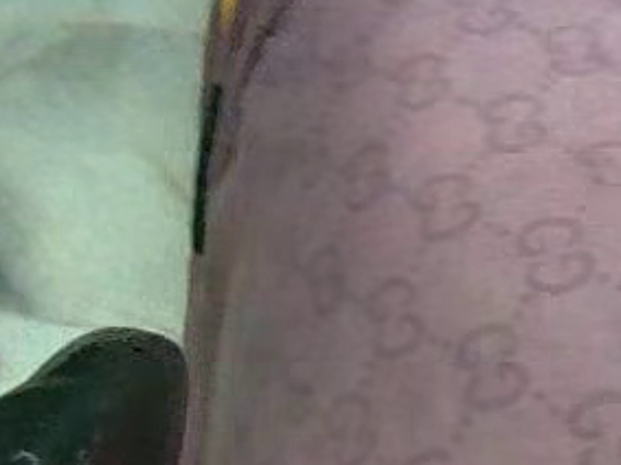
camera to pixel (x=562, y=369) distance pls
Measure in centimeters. ~13.8 centimeters.
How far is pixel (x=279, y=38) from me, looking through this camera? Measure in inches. ~9.7 inches.
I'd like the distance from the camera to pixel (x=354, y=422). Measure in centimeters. ~16.4 centimeters.
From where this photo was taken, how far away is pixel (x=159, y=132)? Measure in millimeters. ~755 millimeters.
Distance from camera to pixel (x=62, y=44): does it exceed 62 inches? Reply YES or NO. NO.
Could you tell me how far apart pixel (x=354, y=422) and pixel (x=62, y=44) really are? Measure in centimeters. ~71.5 centimeters.
